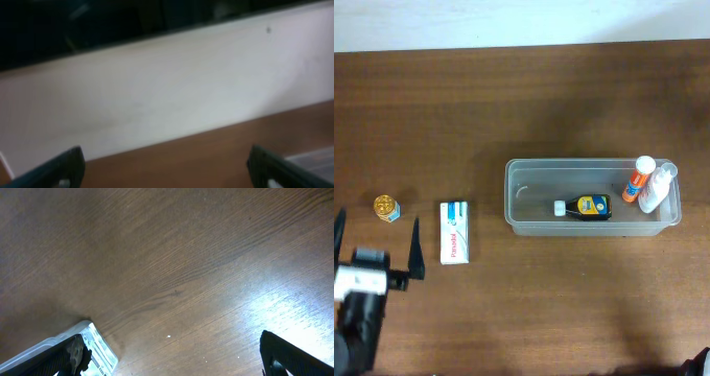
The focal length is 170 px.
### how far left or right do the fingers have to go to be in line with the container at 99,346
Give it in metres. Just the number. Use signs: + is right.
-0.119

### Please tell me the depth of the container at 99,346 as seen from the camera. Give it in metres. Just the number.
0.303

